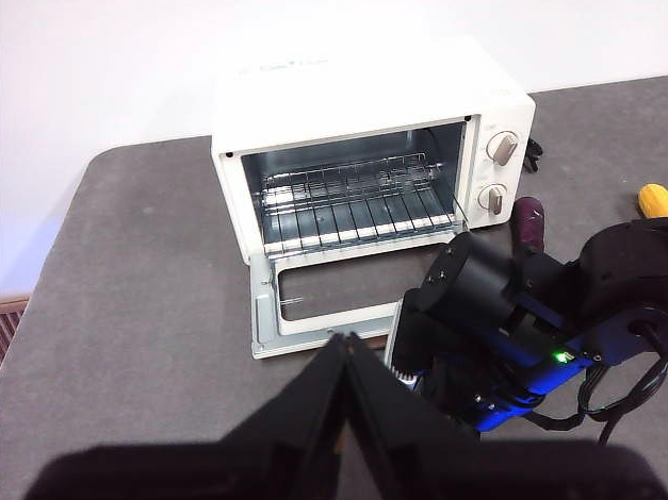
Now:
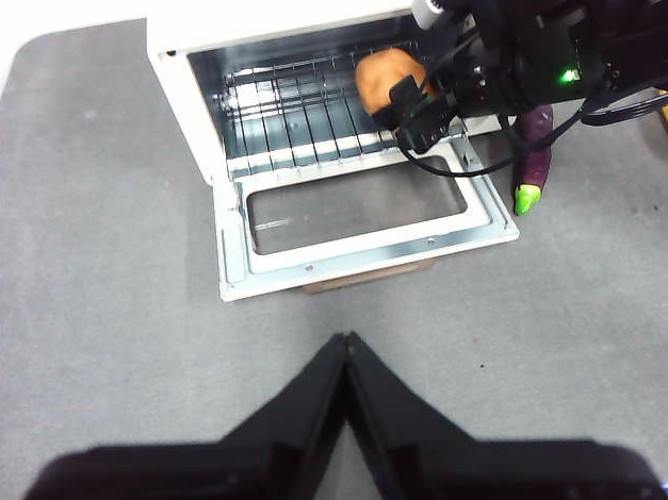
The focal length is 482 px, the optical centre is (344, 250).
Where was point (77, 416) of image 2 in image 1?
hidden
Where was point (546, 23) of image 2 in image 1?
moved
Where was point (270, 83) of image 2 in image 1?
[302, 185]
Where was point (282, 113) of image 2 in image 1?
[312, 208]
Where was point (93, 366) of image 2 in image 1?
[132, 418]
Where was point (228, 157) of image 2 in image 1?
[265, 242]
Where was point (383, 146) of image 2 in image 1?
[396, 234]
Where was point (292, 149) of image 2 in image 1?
[320, 236]
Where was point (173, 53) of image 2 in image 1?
[230, 154]
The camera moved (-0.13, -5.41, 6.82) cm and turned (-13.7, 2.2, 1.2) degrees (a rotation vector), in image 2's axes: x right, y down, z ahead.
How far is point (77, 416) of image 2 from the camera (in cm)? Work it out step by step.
In image 1: hidden, so can't triangulate
Depth by eye ≈ 44.3 cm
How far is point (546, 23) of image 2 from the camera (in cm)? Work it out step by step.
In image 1: it moved, so can't triangulate
Depth by eye ≈ 29.2 cm
